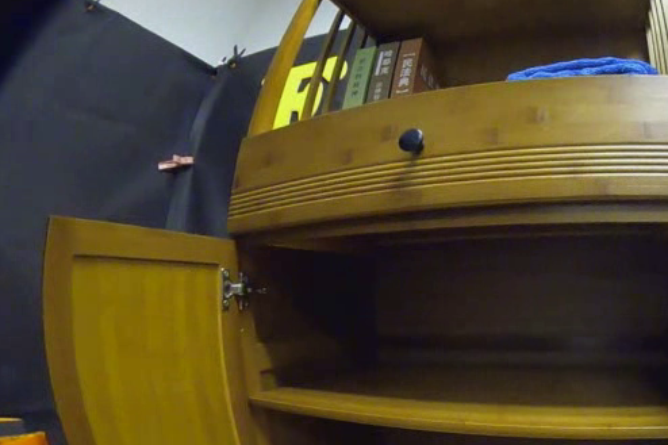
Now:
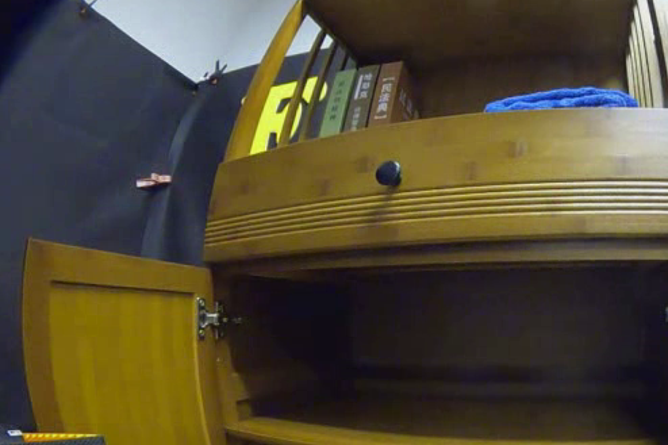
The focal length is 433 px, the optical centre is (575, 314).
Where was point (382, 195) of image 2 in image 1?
[405, 161]
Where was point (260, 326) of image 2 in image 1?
[284, 297]
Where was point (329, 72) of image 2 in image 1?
[349, 51]
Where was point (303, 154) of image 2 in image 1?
[326, 126]
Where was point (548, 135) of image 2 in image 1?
[570, 102]
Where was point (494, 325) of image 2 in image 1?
[518, 295]
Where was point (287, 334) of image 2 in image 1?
[311, 305]
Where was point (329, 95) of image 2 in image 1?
[349, 72]
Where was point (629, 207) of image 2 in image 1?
[651, 170]
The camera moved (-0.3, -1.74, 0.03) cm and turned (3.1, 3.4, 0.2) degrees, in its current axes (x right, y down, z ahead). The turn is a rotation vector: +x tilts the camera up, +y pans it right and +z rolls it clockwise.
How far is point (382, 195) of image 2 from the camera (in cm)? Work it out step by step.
Same point in image 1: (405, 161)
Lens distortion: too large to triangulate
Depth by eye ≈ 37.9 cm
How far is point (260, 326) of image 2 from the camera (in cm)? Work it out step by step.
Same point in image 1: (284, 297)
Lens distortion: too large to triangulate
Depth by eye ≈ 49.0 cm
